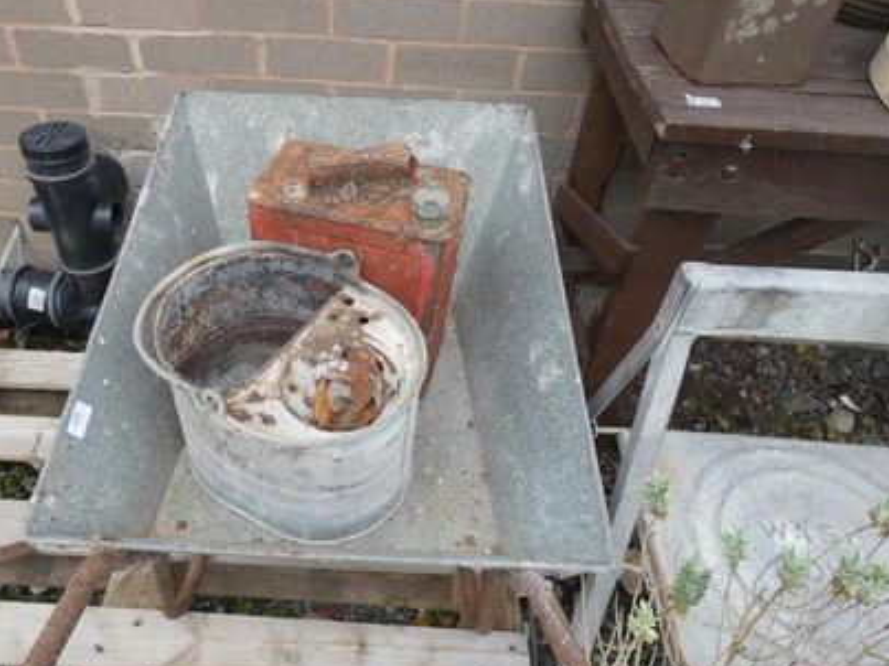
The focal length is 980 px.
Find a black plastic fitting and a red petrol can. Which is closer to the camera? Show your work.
Black plastic fitting: at (76, 210), depth ≈ 157.1 cm
Red petrol can: at (369, 219), depth ≈ 106.3 cm
Compare the depths: 106.3 < 157.1
Closer: red petrol can
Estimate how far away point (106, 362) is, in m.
1.048
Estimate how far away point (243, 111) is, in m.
1.273
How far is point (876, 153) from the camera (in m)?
1.088
